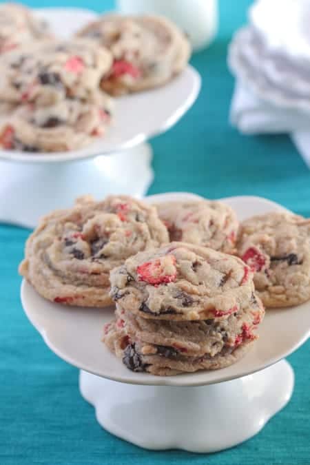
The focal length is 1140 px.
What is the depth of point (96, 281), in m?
0.61
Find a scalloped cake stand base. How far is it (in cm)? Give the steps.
Position in the image: (191, 410)
Edge pixels: (96, 414), (286, 404)
Size in pixels = sqrt((286 - 96)**2 + (414 - 404)**2) = 190 px
Real size ~ 10.3 cm
Distance from the camera = focal length * real size / size in pixels = 1140 * 10.3 / 190 = 61.8 cm
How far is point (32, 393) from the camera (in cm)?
65.3
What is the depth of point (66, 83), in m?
0.78
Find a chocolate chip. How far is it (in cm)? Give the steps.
Position in the image: (288, 259)
Edge pixels: (271, 258), (302, 260)
Size in pixels = sqrt((302 - 271)**2 + (260 - 258)**2) = 31 px
Real size ~ 1.6 cm
Distance from the camera = focal length * real size / size in pixels = 1140 * 1.6 / 31 = 58.8 cm
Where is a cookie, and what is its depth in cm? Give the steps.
Position in the image: (182, 342)
Edge pixels: (107, 346), (256, 337)
Size in pixels = sqrt((256 - 107)**2 + (346 - 337)**2) = 149 px
Real size ~ 7.2 cm
Distance from the camera = focal length * real size / size in pixels = 1140 * 7.2 / 149 = 55.1 cm
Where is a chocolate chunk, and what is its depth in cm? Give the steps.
Position in the image: (160, 312)
Edge pixels: (139, 308), (177, 313)
Size in pixels = sqrt((177 - 139)**2 + (313 - 308)**2) = 38 px
Real size ~ 1.8 cm
Distance from the camera = focal length * real size / size in pixels = 1140 * 1.8 / 38 = 54.0 cm
